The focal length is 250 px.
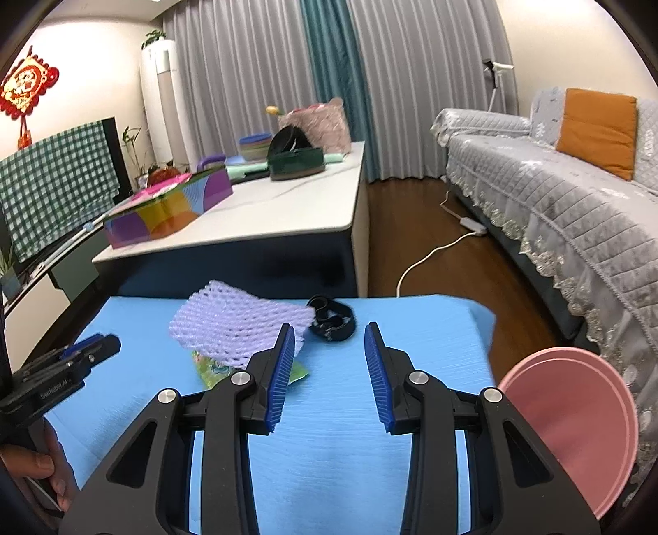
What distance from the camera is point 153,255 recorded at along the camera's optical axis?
340 mm

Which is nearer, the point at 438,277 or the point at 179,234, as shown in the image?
the point at 179,234

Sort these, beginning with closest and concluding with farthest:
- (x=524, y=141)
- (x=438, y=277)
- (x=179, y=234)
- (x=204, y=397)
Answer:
(x=204, y=397) → (x=179, y=234) → (x=438, y=277) → (x=524, y=141)

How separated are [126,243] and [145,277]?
0.104m

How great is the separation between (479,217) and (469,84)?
4.600ft

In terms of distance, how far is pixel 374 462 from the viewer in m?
0.151

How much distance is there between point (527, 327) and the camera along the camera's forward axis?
1.788 feet

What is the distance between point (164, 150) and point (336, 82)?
145.0cm

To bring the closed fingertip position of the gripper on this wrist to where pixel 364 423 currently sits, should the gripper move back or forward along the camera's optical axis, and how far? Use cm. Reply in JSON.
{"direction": "forward", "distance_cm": 5.3}

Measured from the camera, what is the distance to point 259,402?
0.069m

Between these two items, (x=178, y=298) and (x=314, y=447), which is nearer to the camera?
(x=314, y=447)

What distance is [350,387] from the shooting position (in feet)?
0.707

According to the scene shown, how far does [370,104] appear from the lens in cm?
164.5

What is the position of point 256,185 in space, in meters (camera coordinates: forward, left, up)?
(0.564, 0.174, 0.201)

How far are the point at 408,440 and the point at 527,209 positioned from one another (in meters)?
0.751

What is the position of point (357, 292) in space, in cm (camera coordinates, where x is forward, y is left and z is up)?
(33.7, -3.9, -3.0)

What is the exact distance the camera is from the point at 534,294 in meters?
0.631

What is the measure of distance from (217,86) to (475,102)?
222.0 centimetres

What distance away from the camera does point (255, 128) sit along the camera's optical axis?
1869 millimetres

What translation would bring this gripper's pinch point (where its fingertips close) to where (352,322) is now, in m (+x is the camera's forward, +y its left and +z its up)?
(0.134, -0.024, -0.019)

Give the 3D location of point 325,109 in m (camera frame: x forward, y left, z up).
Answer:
(0.687, 0.011, 0.511)

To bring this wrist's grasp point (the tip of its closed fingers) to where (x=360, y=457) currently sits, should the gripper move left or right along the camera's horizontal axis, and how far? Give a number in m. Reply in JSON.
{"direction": "right", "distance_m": 0.023}

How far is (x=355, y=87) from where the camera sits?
156.8cm

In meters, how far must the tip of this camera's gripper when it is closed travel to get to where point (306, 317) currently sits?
0.121

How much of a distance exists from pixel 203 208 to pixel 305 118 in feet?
1.560

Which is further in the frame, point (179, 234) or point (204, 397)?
point (179, 234)

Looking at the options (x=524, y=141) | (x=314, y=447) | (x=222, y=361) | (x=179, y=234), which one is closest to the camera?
(x=314, y=447)
